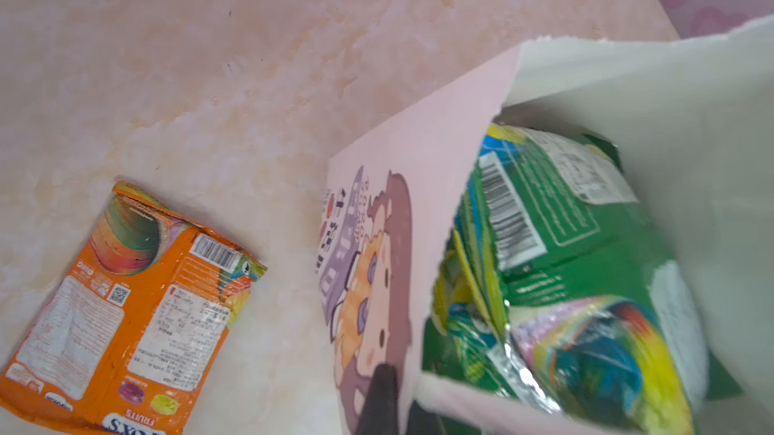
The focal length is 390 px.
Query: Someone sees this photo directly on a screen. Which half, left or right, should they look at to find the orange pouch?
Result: Left.
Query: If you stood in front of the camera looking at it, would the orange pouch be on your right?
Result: Yes.
